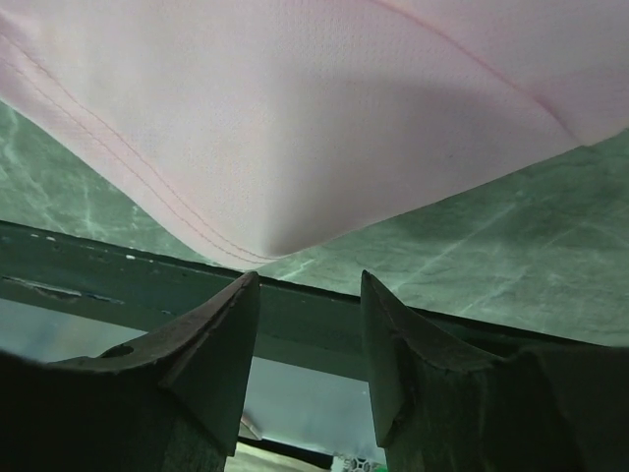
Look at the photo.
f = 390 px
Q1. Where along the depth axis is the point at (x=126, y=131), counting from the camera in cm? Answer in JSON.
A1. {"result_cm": 14.5}

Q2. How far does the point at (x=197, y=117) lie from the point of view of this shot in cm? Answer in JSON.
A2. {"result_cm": 13.1}

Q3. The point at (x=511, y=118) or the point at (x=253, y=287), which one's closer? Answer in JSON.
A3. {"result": "point at (x=511, y=118)"}

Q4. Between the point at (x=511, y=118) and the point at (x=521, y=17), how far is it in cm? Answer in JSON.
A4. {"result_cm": 2.5}

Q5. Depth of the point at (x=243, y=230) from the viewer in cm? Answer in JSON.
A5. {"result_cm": 16.4}

